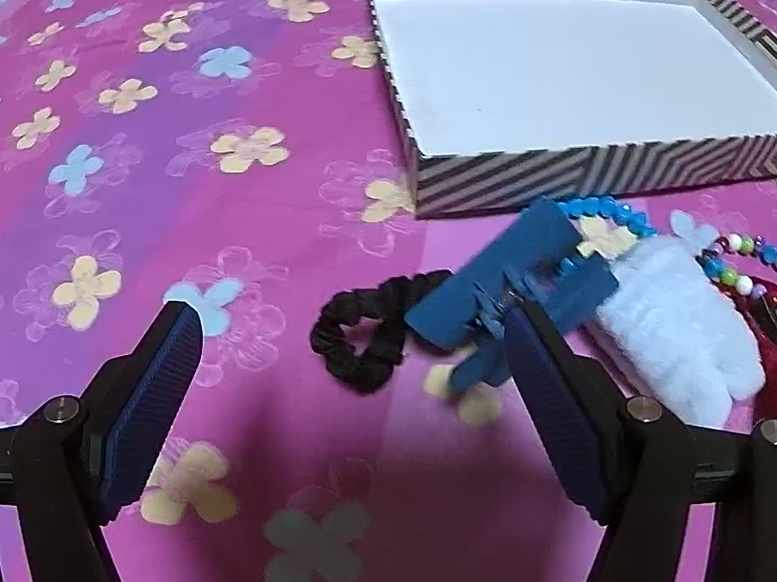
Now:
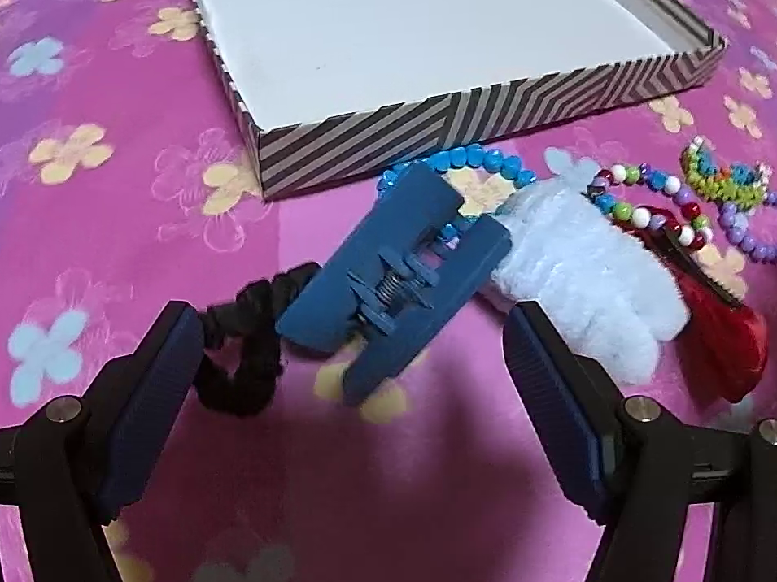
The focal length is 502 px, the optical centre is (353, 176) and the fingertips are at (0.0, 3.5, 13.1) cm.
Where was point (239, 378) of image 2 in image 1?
[364, 357]
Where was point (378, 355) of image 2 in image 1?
[483, 360]
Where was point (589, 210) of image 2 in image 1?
[694, 268]
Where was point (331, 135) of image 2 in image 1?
[482, 168]
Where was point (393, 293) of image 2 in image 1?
[508, 305]
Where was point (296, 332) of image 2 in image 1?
[422, 327]
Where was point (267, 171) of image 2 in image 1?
[422, 191]
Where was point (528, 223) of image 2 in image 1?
[637, 269]
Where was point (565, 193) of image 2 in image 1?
[676, 250]
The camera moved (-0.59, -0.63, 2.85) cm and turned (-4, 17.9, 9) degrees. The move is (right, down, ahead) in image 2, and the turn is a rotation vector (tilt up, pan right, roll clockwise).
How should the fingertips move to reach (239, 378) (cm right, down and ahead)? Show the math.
Same point in image 1: (364, 357)
Lens distortion: too large to triangulate
Estimated depth ≈ 14.8 cm
Right of the camera ≈ -3.6 cm
Down from the camera ≈ 6.4 cm
From the fingertips = (right, down, depth) − fingertips = (-3.6, 6.4, 14.8) − (0.0, 3.5, 13.1) = (-3.6, 2.9, 1.7) cm
Between the fingers? no
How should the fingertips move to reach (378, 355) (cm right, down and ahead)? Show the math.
Same point in image 1: (483, 360)
Lens distortion: significant, but it mostly cancels in the depth
With the camera's turn undone = (483, 360) rotated by (4, -17.9, -9) degrees = (346, 306)
Disparity in y = 306 − 355 = -49 px
Pixels from centre = 306 − 176 = 130 px
Depth = (focal length × move down − pixels from centre × move ahead) ÷ disparity = (502 × (-0.63) − 130 × 2.85) ÷ (-49) = (-316.26 − 370.5) ÷ (-49) = -686.76 ÷ (-49) = 14.0 cm
Right of the camera ≈ 0.7 cm
Down from the camera ≈ 5.2 cm
From the fingertips = (right, down, depth) − fingertips = (0.7, 5.2, 14.0) − (0.0, 3.5, 13.1) = (0.7, 1.7, 0.9) cm
Between the fingers? no
